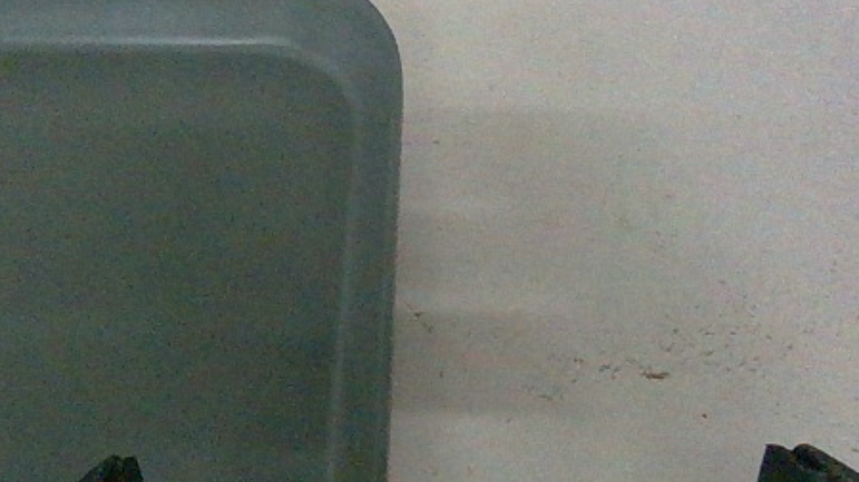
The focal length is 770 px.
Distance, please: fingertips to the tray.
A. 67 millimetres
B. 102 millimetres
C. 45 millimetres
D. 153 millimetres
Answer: B. 102 millimetres
